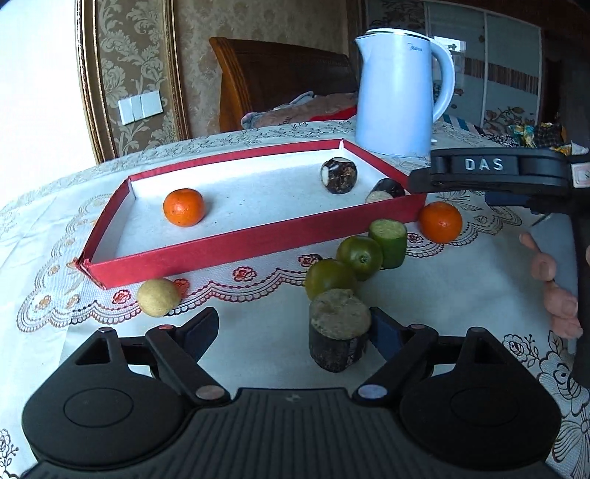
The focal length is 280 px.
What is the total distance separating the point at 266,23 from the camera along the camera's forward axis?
1.233 metres

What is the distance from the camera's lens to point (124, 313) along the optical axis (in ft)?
0.588

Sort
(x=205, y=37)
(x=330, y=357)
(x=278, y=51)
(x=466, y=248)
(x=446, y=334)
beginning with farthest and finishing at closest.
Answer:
(x=278, y=51)
(x=205, y=37)
(x=466, y=248)
(x=446, y=334)
(x=330, y=357)

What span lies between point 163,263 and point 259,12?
1645mm

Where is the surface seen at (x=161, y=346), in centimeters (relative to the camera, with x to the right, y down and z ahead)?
(-4.3, 3.3, 7.9)

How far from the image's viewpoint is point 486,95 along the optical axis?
2354 millimetres

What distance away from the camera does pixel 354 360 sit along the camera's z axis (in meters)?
0.140

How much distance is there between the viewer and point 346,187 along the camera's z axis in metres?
0.306

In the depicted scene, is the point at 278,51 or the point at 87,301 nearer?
the point at 87,301

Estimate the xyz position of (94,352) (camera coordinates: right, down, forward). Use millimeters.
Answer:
(-67, 37, 71)

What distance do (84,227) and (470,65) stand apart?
12.647 feet

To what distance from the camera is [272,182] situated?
0.345 meters

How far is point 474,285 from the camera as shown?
0.188 meters

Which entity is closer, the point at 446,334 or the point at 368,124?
the point at 446,334

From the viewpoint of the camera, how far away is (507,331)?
0.147 metres

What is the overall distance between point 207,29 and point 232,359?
4.455 feet

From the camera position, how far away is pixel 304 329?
169mm

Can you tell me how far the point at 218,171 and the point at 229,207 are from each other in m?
0.088

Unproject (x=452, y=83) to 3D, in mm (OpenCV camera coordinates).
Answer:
(319, -321, 412)

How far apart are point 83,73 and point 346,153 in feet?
2.736

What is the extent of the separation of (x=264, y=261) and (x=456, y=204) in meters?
0.248

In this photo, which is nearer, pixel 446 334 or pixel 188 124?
pixel 446 334

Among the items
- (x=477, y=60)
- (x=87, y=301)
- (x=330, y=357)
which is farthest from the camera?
(x=477, y=60)
